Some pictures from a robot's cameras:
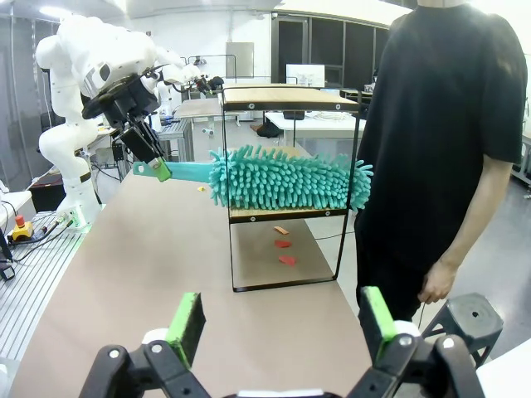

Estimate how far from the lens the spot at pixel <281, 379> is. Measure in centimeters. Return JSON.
{"answer_cm": 37}
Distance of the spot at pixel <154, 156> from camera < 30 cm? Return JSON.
{"answer": false}
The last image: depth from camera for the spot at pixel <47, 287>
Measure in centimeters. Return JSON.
{"answer_cm": 78}
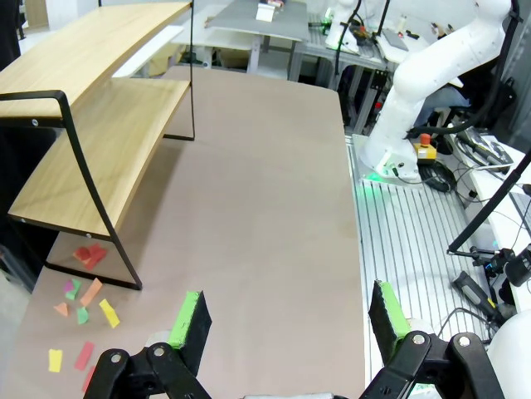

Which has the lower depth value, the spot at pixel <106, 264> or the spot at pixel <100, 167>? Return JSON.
{"answer": "spot at pixel <100, 167>"}
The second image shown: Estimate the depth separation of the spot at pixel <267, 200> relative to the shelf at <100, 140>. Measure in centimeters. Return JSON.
{"answer_cm": 18}
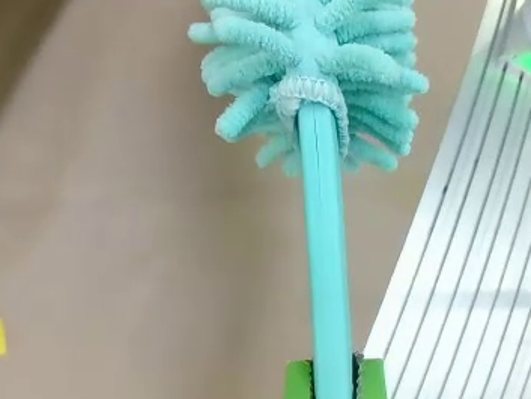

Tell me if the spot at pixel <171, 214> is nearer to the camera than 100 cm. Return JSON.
{"answer": true}
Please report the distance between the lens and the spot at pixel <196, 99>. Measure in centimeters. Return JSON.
{"answer_cm": 51}
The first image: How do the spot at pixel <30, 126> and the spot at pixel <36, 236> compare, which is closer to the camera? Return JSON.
{"answer": "spot at pixel <36, 236>"}
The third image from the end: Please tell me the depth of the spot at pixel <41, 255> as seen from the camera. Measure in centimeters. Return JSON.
{"answer_cm": 89}
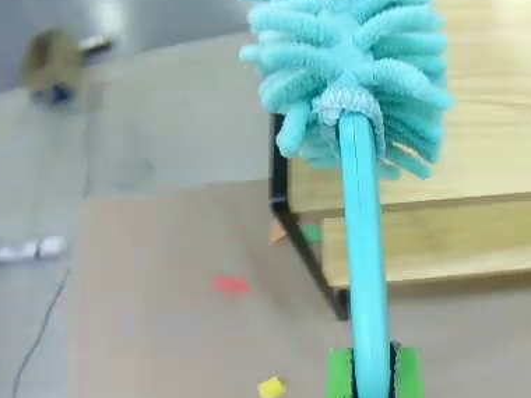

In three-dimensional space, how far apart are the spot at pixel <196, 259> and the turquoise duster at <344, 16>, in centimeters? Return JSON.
{"answer_cm": 56}
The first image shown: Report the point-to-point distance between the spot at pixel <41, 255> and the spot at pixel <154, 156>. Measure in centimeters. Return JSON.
{"answer_cm": 82}
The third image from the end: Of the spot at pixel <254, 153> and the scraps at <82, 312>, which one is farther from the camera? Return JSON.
{"answer": "spot at pixel <254, 153>"}
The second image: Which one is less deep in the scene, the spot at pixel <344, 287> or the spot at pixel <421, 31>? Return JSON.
{"answer": "spot at pixel <344, 287>"}
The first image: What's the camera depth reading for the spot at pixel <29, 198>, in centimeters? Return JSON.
{"answer_cm": 113}
